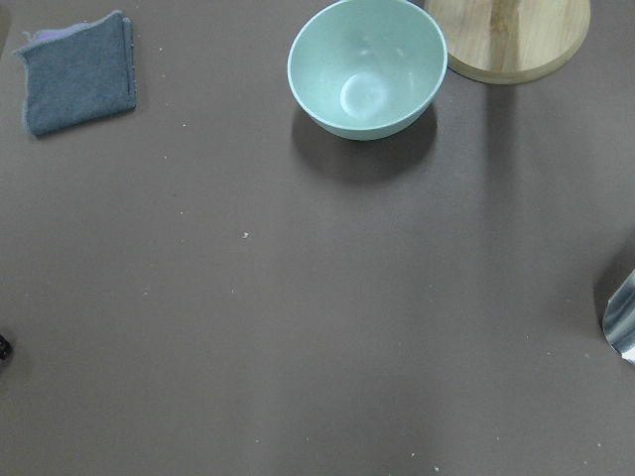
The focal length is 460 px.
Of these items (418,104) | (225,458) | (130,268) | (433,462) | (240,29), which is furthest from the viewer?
(240,29)

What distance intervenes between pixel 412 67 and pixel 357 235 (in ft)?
0.53

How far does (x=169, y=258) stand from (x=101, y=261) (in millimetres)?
69

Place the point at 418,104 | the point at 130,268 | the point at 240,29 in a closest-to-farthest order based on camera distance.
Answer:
the point at 418,104, the point at 130,268, the point at 240,29

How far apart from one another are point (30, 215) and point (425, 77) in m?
0.41

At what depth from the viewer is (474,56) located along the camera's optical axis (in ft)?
1.38

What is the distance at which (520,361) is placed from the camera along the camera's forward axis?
1.164ft

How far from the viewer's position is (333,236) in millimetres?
407

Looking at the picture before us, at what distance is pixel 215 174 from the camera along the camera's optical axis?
0.44 metres

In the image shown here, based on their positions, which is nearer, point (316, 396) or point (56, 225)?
point (316, 396)

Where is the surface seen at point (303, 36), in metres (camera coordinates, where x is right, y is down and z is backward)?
(-0.014, -0.177, -0.404)

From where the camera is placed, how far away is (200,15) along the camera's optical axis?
0.50 meters

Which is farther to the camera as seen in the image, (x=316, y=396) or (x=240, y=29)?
(x=240, y=29)

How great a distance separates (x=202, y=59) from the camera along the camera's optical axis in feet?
1.59

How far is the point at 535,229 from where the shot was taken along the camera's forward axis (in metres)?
0.38

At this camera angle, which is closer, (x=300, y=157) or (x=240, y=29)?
(x=300, y=157)

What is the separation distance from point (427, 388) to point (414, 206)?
15.2cm

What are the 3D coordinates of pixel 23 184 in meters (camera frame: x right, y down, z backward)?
(-0.309, -0.054, -0.479)

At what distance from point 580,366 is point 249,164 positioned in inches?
12.90

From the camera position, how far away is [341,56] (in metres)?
0.43

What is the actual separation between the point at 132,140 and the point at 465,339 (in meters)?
0.37

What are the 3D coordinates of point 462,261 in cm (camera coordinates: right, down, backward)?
(12.0, 2.1, -38.3)

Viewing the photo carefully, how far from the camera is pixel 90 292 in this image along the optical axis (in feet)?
1.42
